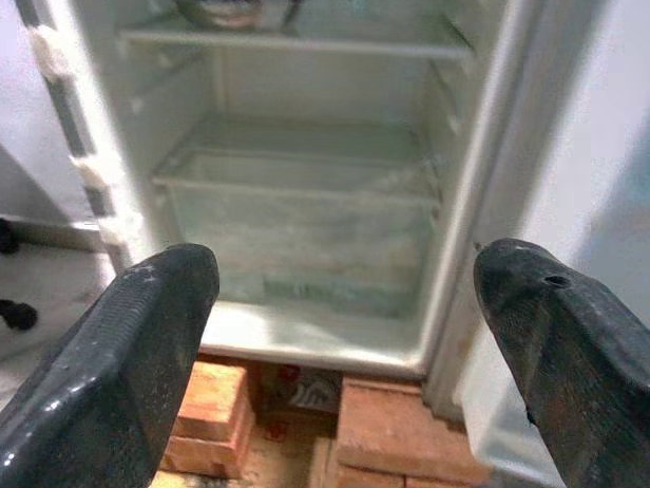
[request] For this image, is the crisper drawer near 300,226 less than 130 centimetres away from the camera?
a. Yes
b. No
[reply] a
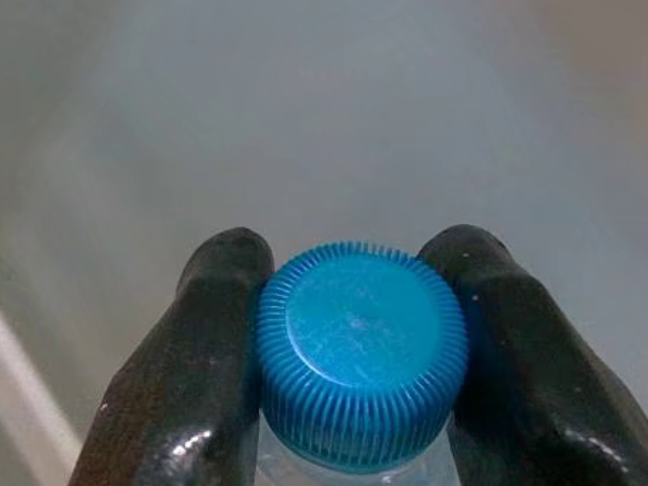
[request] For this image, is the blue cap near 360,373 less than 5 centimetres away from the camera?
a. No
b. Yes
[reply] a
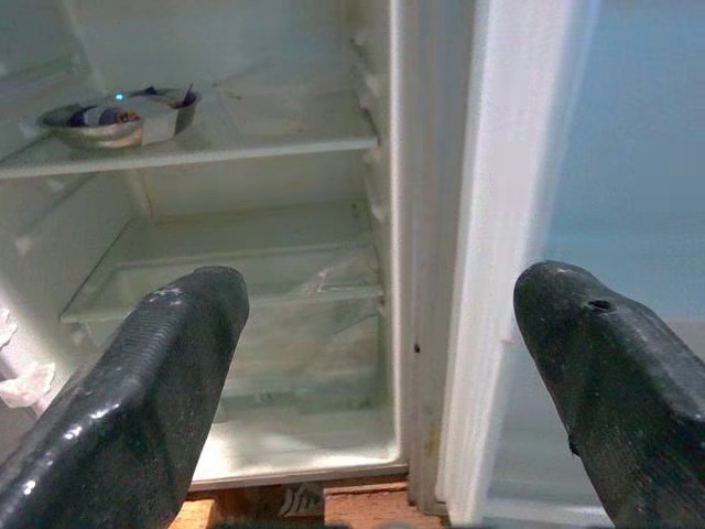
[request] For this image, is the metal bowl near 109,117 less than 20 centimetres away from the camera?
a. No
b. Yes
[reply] a
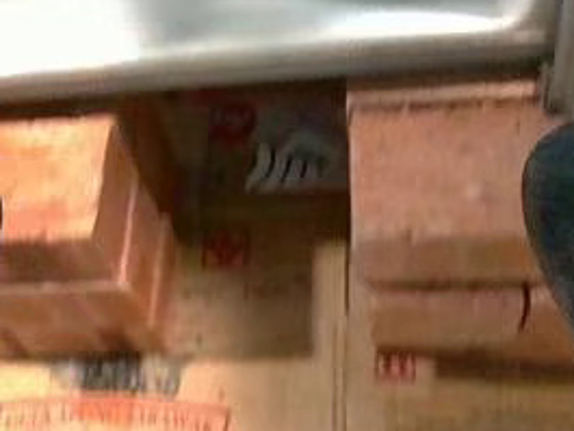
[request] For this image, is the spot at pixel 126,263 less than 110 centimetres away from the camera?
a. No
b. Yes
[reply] b
